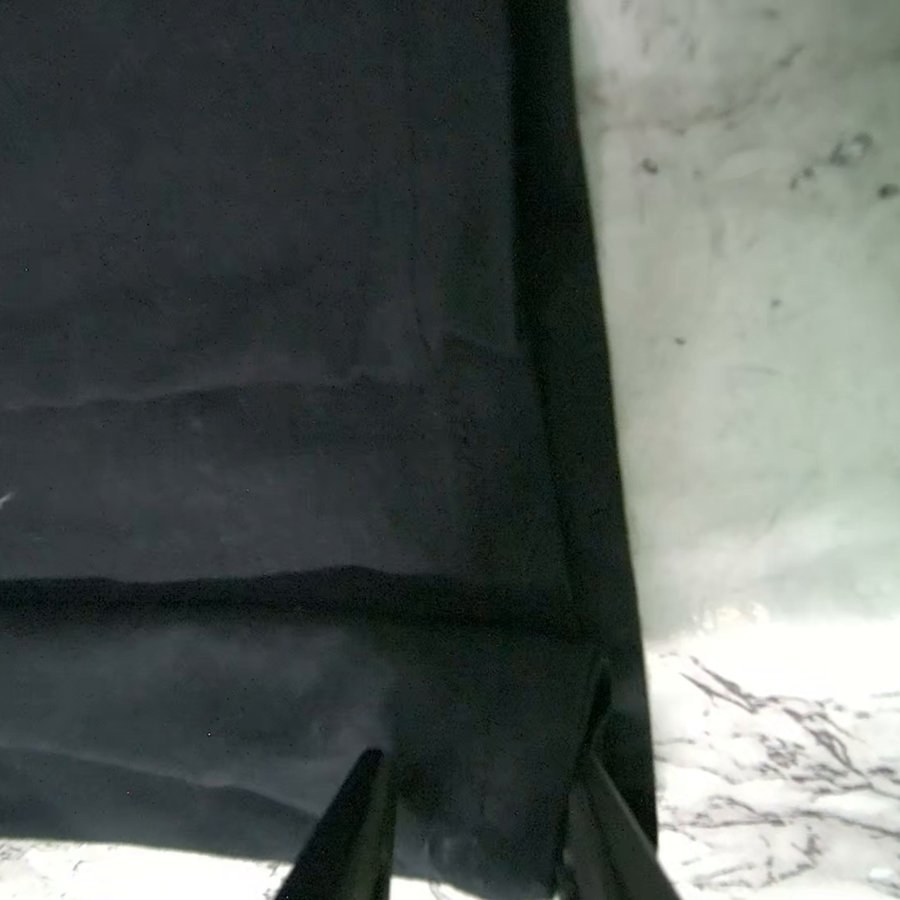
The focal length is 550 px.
The black cloth at (x=169, y=507) has a depth from the camera of 9.8 cm.
In the photo, the black cloth at (x=169, y=507) is found to the left of the gripper.
To line the gripper up with the black cloth at (x=169, y=507) in its own frame, it must move 3.9 cm up.
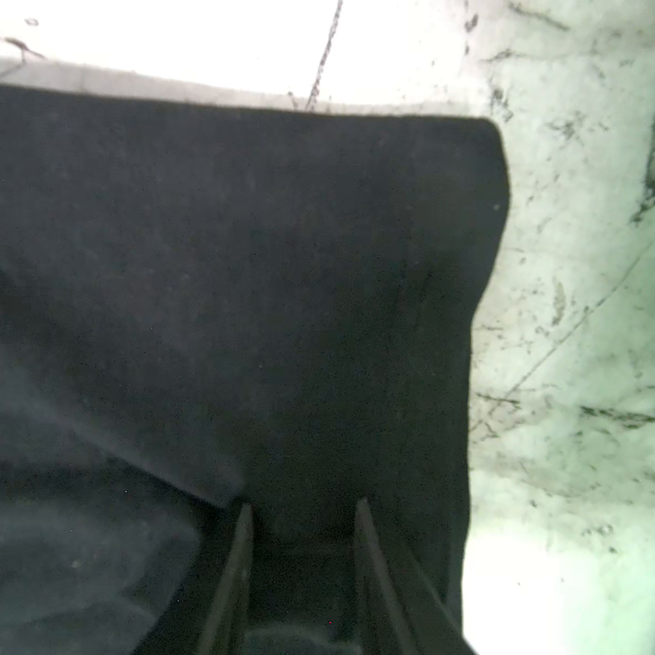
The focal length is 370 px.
The black cloth at (x=135, y=312) has a depth from the camera of 8.6 cm.
In the photo, the black cloth at (x=135, y=312) is found to the left of the gripper.
To line the gripper up with the black cloth at (x=135, y=312) in its own frame, it must move 5.1 cm up.
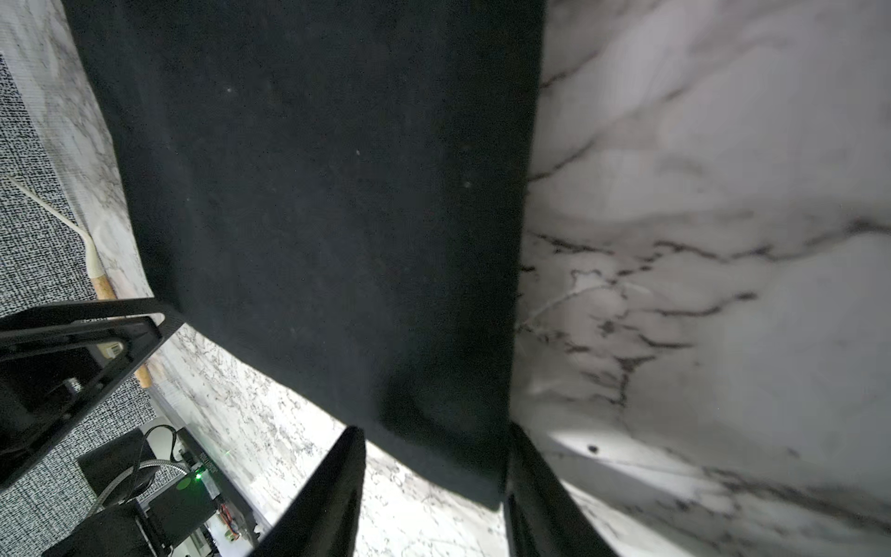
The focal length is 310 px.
The black cloth at (x=323, y=130) has a depth from the camera of 7.3 cm.
In the photo, the black cloth at (x=323, y=130) is found to the left of the gripper.
To line the gripper up with the black cloth at (x=323, y=130) in its own frame, it must move 8.3 cm up.
